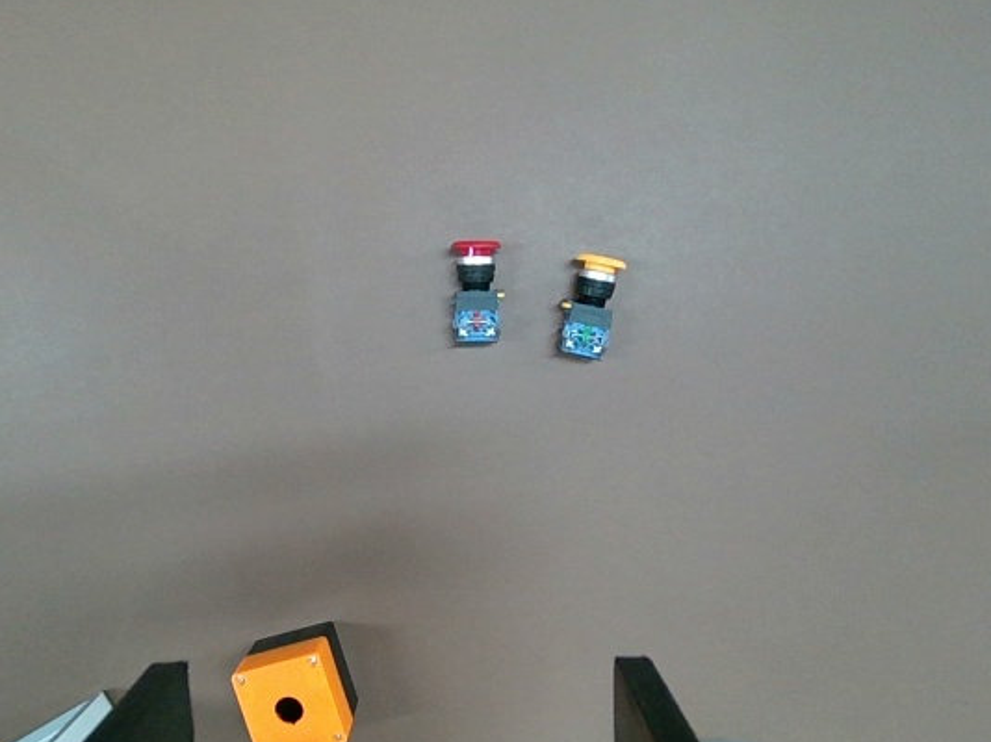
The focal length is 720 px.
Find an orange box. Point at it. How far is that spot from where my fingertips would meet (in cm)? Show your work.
Where the fingertips would meet: pixel (402, 672), depth: about 16.4 cm
Orange box: pixel (294, 690), depth: about 54.4 cm
Ahead = object depth - fingertip depth = 54.4 - 16.4 = 38.0 cm
Right of the fingertips: about -10.8 cm
Down from the fingertips: about 15.3 cm
Straight-line distance = sqrt(ahead^2 + right^2 + down^2) = sqrt(38.0^2 + (-10.8)^2 + 15.3^2) = 42.4 cm
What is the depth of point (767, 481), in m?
0.582
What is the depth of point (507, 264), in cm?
56.9
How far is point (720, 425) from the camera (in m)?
0.577
